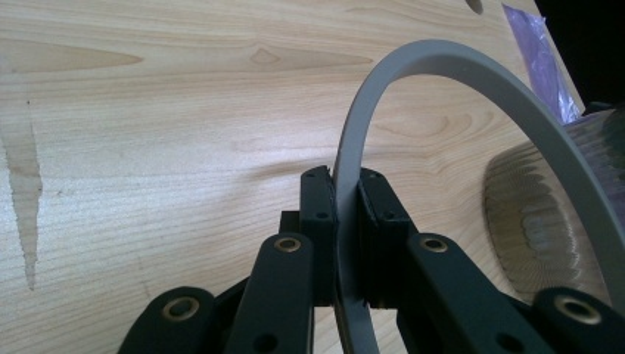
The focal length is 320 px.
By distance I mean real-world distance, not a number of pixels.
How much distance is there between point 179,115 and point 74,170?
53 mm

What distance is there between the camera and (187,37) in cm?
18.1

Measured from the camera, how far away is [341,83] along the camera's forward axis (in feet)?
0.776

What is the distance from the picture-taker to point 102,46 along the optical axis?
6.10 inches

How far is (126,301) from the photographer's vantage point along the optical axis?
5.11 inches

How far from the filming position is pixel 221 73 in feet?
0.609

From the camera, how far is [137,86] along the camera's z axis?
15.8cm

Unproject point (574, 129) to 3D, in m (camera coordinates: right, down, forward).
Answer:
(0.213, -0.038, 0.257)

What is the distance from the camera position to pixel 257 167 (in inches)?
7.07

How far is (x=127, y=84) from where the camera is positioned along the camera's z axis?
0.511ft

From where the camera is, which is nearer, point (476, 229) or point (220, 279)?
point (220, 279)

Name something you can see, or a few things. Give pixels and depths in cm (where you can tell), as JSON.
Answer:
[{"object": "grey ring", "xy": [472, 95]}, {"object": "ribbed bin", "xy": [544, 214], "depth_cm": 24.5}]

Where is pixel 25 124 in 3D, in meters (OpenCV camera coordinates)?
(-0.117, -0.021, 0.130)

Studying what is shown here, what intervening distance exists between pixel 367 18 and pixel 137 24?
19.0cm

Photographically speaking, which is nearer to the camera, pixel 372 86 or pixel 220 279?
pixel 372 86

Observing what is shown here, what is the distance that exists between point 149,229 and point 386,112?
0.620 feet

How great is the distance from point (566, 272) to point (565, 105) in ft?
1.151

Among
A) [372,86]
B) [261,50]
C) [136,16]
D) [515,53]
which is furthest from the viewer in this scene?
[515,53]
